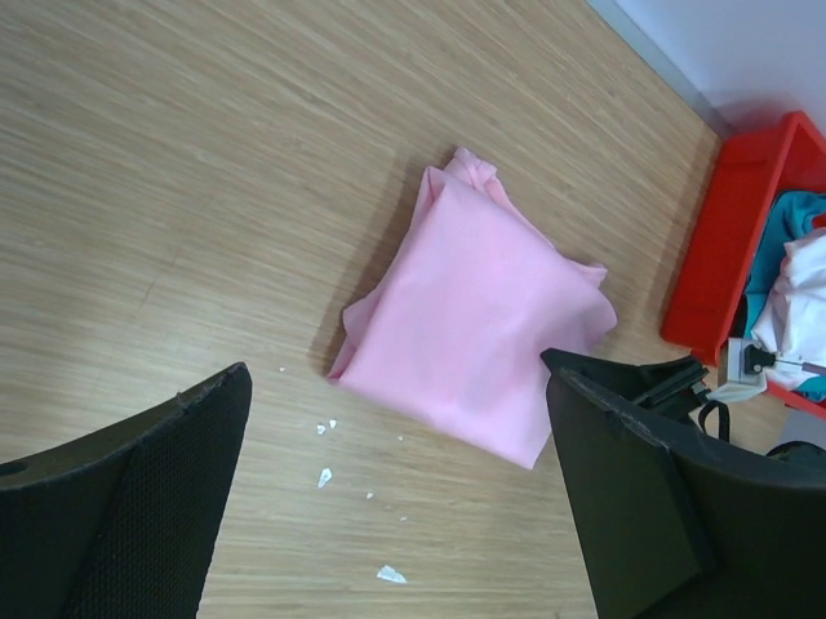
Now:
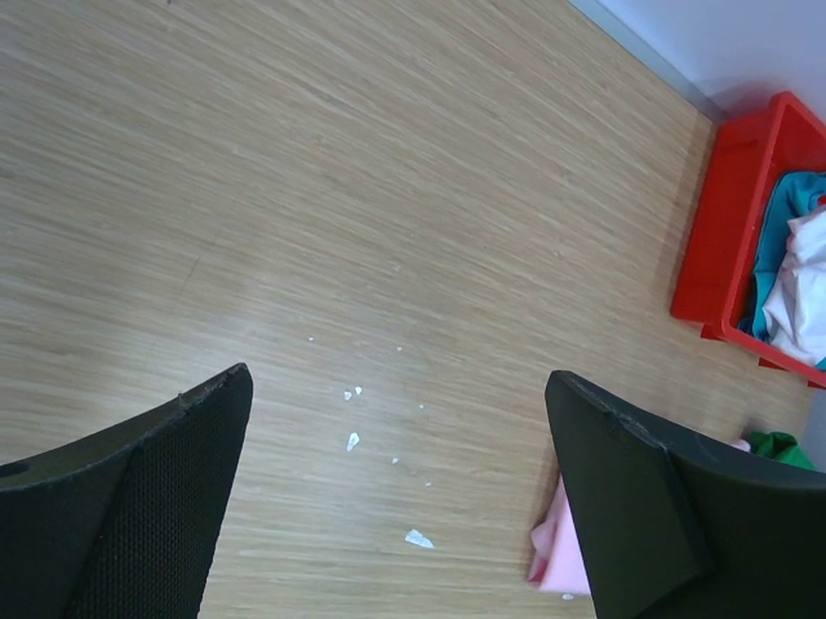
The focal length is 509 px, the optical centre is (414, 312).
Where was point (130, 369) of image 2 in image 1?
[71, 407]
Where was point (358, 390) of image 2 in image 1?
[332, 423]
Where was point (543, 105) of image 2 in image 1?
[547, 112]
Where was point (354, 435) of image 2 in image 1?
[326, 470]
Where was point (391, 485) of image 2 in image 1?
[364, 521]
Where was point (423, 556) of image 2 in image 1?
[395, 592]
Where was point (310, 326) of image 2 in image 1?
[281, 356]
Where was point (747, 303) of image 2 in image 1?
[737, 324]
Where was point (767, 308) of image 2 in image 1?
[755, 331]
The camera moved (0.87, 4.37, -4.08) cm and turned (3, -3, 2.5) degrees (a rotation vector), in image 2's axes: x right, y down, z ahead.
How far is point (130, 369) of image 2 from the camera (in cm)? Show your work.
In image 1: (71, 407)
Lens distortion: small
With the camera's turn undone = (71, 407) rotated by (-3, 3, -2.5) degrees = (110, 445)
Parallax in y = 445 - 369 = 76 px
Pixels from centre = 445 - 312 = 133 px
Depth = (focal length × move down - pixels from centre × move ahead) / parallax = (509 × 4.37 - 133 × (-4.08)) / 76 = (2224.33 - (-542.64)) / 76 = 2766.97 / 76 = 36.4 cm
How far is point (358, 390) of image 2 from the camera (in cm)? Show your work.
In image 1: (332, 423)
Lens distortion: small
With the camera's turn undone = (332, 423) rotated by (-3, 3, -2.5) degrees = (364, 453)
Parallax in y = 453 - 390 = 63 px
Pixels from centre = 453 - 312 = 141 px
Depth = (focal length × move down - pixels from centre × move ahead) / parallax = (509 × 4.37 - 141 × (-4.08)) / 63 = (2224.33 - (-575.28)) / 63 = 2799.61 / 63 = 44.4 cm
